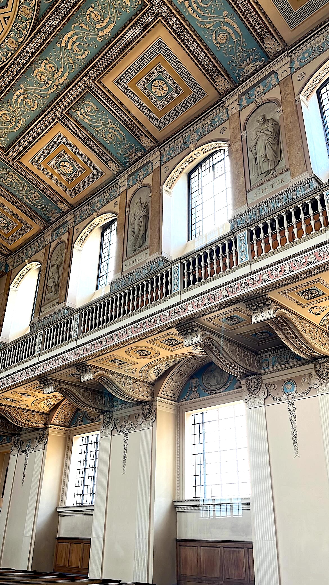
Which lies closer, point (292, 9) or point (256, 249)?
point (256, 249)

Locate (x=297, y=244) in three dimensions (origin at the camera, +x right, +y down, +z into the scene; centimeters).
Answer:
(234, -84, 843)

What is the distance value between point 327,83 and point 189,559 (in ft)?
38.8

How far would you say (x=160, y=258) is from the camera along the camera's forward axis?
12.3 m

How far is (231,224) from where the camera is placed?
427 inches

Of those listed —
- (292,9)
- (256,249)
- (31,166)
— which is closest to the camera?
(256,249)

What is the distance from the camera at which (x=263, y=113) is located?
11469mm

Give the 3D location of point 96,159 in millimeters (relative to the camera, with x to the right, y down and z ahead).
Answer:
(-2202, -4299, 15461)

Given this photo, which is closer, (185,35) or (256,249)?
(256,249)

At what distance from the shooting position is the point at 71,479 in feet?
54.7

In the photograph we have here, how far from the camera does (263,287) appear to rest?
28.6 feet

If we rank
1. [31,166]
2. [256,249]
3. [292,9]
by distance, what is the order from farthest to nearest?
[31,166], [292,9], [256,249]

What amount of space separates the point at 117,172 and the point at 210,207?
13.4ft

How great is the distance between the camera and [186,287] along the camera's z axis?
10336mm

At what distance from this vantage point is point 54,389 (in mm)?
13977

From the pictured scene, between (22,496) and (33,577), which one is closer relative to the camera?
(33,577)

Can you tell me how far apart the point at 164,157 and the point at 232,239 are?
5.38 m

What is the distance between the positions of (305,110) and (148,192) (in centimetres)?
506

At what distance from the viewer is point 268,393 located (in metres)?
10.8

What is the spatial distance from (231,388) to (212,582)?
175 inches

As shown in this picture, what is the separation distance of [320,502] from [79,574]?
895 centimetres

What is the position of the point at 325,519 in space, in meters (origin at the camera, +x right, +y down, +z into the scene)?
(3.06, 4.31, 9.07)

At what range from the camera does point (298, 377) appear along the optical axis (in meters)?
10.5
